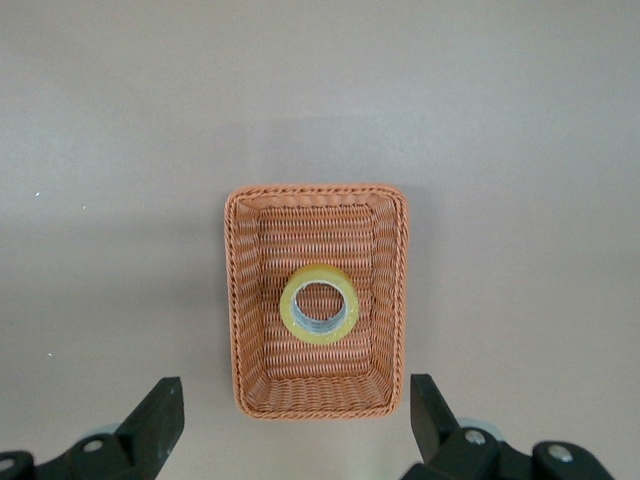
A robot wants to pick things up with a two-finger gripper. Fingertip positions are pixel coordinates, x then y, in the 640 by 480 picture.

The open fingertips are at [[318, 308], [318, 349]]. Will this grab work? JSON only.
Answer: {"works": true}

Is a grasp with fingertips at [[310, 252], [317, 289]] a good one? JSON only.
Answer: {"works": true}

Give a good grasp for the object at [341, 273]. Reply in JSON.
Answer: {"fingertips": [[275, 299], [303, 300]]}

